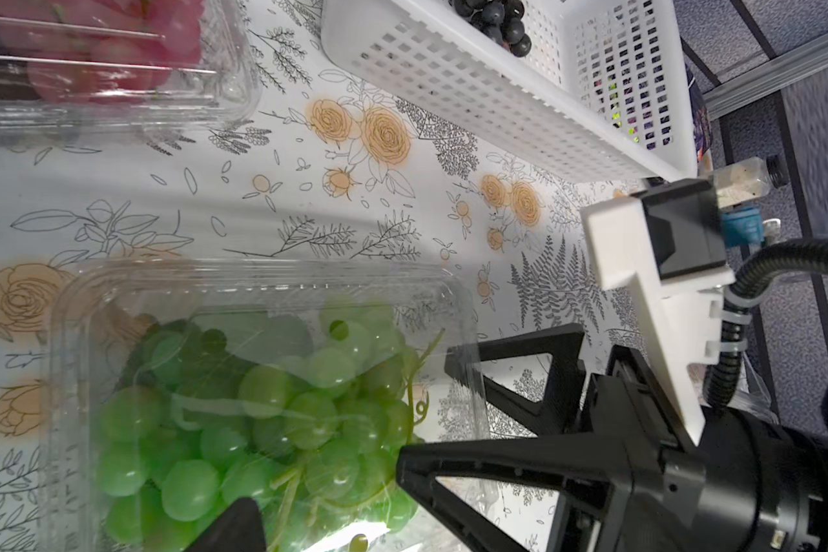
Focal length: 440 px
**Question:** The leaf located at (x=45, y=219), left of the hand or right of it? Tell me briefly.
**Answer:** Left, judging by the image.

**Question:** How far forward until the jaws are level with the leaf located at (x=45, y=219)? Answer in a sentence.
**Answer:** That'd be 107 millimetres.

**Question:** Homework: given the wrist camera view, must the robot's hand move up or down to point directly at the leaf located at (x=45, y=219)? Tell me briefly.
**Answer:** In the picture, up.

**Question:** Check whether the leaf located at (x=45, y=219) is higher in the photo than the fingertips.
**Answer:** Yes.

